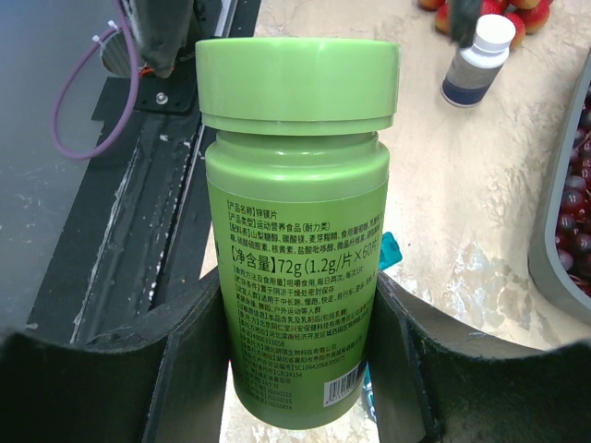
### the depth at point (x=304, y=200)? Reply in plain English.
Relative to the camera, point (x=304, y=200) sits at a depth of 3.2 inches.

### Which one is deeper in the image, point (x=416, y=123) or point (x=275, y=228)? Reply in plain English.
Comparing how far point (x=275, y=228) and point (x=416, y=123) are from the camera, the farther is point (x=416, y=123).

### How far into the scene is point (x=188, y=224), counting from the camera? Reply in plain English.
Measured from the camera, point (x=188, y=224) is 15.0 inches away.

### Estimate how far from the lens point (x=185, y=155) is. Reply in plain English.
Point (x=185, y=155) has a depth from the camera of 16.0 inches.

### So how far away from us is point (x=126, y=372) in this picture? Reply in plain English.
Seen from the camera, point (x=126, y=372) lies at a depth of 2.0 inches.

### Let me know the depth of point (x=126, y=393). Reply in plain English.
The depth of point (x=126, y=393) is 2.2 inches.

